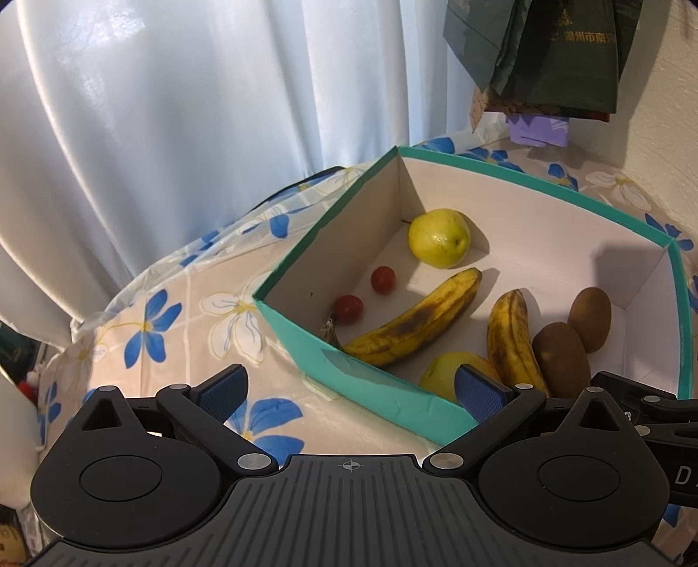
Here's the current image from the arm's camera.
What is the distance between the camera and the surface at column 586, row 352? Approximately 23 cm.
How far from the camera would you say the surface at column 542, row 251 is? Approximately 29 cm.
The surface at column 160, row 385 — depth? Approximately 30 cm.
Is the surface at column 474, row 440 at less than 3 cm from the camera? No.
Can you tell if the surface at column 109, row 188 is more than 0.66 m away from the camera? No.
